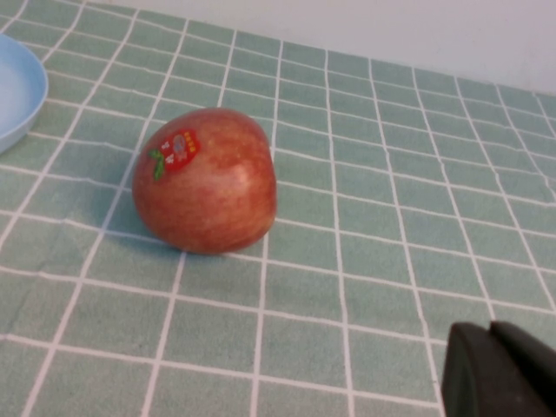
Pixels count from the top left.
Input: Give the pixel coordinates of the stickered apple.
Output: <204, 180>
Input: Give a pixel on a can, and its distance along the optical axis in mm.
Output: Can not found
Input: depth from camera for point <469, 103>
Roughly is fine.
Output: 567 millimetres
